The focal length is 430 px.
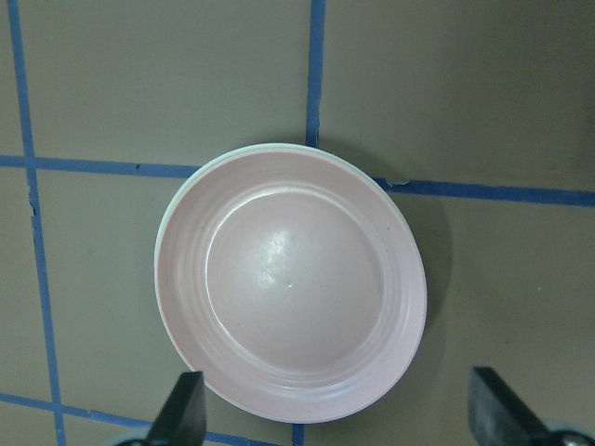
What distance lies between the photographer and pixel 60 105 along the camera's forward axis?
35.1 centimetres

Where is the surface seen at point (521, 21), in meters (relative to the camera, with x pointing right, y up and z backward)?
(0.140, 0.128, -0.271)

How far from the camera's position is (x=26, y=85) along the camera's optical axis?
35.3cm

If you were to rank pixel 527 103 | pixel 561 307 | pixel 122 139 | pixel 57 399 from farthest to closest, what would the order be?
pixel 57 399, pixel 122 139, pixel 561 307, pixel 527 103

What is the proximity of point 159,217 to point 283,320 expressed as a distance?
132mm

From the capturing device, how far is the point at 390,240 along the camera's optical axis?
0.303 metres

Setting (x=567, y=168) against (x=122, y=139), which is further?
(x=122, y=139)

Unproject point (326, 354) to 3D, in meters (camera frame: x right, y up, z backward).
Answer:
(0.021, -0.103, -0.343)

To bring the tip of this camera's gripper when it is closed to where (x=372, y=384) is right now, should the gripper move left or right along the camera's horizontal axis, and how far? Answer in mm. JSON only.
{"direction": "right", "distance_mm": 41}

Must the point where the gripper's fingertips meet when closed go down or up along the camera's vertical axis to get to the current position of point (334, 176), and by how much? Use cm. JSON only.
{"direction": "up", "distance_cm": 9.1}

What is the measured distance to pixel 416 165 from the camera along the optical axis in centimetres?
30.4

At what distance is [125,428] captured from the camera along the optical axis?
0.415m

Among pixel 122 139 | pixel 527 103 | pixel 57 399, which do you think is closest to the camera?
pixel 527 103

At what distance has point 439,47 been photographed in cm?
28.4

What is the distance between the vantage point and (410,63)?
0.290 metres

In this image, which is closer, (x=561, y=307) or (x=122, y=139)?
(x=561, y=307)

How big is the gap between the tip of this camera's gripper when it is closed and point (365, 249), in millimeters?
164

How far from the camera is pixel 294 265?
332 mm

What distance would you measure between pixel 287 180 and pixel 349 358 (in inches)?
5.75

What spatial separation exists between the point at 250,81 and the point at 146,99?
3.38 inches

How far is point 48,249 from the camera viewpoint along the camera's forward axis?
38.6cm

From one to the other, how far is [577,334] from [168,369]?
1.089 feet

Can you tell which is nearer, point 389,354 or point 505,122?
point 505,122

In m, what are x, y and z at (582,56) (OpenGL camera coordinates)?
(0.177, 0.106, -0.269)

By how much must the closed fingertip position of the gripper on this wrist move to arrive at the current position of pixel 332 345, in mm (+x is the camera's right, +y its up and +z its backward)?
(13, -38, -180)

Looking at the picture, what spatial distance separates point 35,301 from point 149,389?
134mm

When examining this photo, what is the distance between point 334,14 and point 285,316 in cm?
22.5
